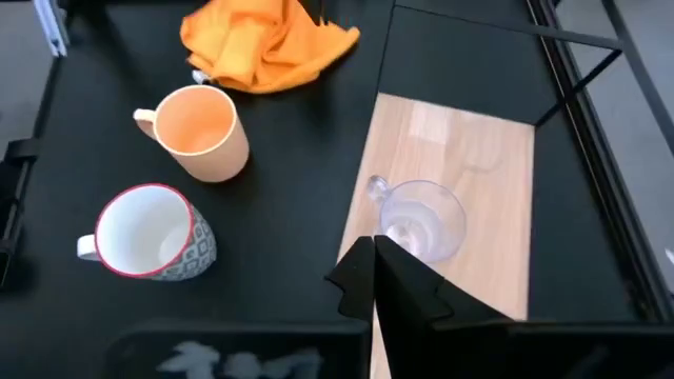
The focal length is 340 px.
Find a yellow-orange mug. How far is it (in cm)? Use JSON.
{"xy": [193, 124], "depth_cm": 40.3}
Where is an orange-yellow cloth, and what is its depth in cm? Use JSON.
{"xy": [256, 42], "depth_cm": 46.8}
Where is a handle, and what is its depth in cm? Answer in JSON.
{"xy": [87, 253], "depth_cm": 30.2}
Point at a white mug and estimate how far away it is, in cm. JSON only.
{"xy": [151, 222], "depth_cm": 34.7}
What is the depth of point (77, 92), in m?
0.472
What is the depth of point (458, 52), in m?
0.512
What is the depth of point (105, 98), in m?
0.470
